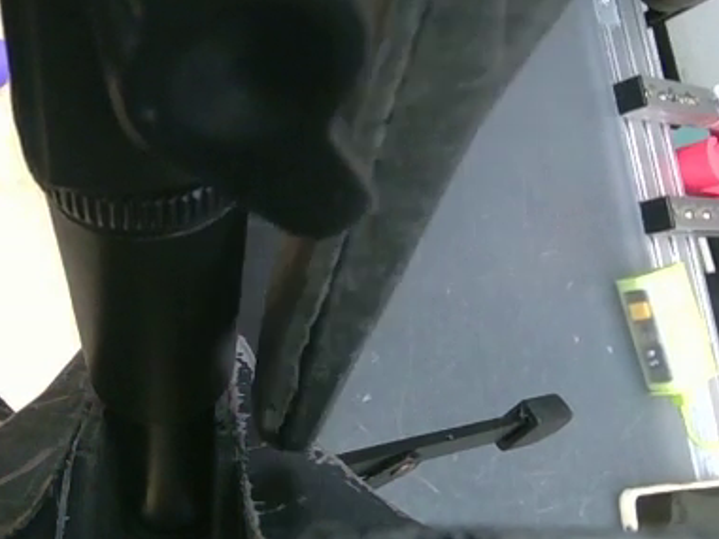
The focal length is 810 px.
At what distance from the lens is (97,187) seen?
0.249 feet

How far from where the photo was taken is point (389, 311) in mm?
538

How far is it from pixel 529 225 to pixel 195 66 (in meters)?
0.61

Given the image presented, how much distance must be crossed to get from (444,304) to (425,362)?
4.7 cm

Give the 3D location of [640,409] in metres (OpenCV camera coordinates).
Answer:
(0.218, 0.110, 0.700)

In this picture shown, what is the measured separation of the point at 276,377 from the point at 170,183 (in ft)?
0.10

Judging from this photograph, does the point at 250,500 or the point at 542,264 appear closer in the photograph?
the point at 250,500

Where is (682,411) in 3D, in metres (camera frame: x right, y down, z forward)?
(0.261, 0.116, 0.732)

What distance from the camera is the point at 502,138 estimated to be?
2.152 feet

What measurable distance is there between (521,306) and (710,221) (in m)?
0.27

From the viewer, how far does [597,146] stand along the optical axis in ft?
2.44

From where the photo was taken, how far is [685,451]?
0.73m

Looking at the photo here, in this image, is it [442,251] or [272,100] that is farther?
[442,251]

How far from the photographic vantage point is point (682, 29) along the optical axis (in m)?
2.54

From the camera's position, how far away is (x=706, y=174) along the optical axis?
83.4 cm

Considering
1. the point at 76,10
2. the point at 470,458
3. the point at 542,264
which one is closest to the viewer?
the point at 76,10

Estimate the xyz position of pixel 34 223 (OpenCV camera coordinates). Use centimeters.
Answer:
(-16.5, -2.3, 39.2)

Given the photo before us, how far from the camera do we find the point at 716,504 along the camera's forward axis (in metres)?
0.72

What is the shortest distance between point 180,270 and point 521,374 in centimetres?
54.9

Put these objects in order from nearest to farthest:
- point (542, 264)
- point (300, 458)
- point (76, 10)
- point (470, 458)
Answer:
point (76, 10), point (300, 458), point (470, 458), point (542, 264)

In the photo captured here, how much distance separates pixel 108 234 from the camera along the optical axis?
0.08 meters

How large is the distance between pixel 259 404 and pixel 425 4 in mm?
58

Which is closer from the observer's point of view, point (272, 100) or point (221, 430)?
point (272, 100)
